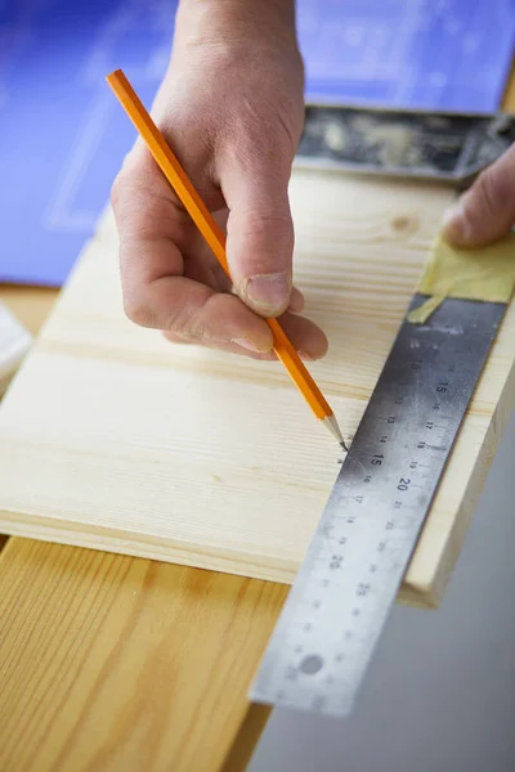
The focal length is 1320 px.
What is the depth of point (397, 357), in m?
0.56
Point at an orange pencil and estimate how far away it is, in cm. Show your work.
Position in the image: (215, 239)
Edges: (112, 72), (344, 448)
Apparent span = √((344 − 112)² + (448 − 72)²) = 442 px
Actual span ≈ 18.2 cm
Distance = focal length × actual span / apparent span = 1320 × 18.2 / 442 = 54.4 cm
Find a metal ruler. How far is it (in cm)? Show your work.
Position in the image: (377, 511)
Edges: (292, 708), (466, 303)
Apparent span = √((466 − 292)² + (708 − 303)²) = 441 px
Actual span ≈ 16.7 cm
Distance = focal length × actual span / apparent span = 1320 × 16.7 / 441 = 50.0 cm
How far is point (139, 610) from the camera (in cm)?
51.4
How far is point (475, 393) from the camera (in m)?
0.53
